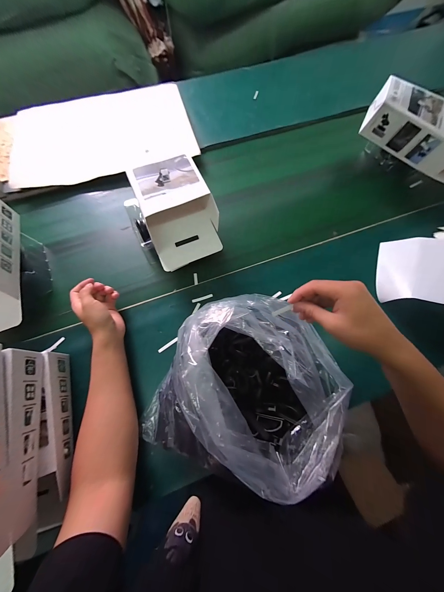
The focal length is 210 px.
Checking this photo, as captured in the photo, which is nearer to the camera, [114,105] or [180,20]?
[114,105]

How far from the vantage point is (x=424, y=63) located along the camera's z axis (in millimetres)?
990

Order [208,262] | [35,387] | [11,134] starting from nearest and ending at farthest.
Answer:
[35,387] → [208,262] → [11,134]

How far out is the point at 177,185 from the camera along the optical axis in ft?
1.336

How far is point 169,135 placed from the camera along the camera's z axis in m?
0.675

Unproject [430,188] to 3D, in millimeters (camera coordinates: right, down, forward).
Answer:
(645, -331, 648)

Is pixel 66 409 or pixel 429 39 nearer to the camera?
pixel 66 409

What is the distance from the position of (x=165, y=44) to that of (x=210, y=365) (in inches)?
62.43

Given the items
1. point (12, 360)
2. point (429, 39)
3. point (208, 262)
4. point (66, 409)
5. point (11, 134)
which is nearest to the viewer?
point (12, 360)

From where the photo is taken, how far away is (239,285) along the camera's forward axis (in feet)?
1.581

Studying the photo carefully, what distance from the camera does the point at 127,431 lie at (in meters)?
0.338

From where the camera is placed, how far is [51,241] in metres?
0.519

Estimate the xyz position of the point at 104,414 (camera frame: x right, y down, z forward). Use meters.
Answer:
(-0.188, 0.189, 0.334)

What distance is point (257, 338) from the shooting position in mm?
351

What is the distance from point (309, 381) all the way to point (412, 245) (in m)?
0.409

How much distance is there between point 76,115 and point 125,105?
0.160m

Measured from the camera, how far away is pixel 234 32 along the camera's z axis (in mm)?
1059

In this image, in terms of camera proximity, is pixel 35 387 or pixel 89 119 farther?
pixel 89 119

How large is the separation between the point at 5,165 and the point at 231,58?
1.291 meters

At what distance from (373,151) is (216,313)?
0.702 meters

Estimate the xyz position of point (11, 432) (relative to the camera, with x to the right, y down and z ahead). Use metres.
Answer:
(-0.255, 0.166, 0.254)

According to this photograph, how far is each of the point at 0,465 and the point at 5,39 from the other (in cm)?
194.5

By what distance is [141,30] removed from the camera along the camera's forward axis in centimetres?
98.3
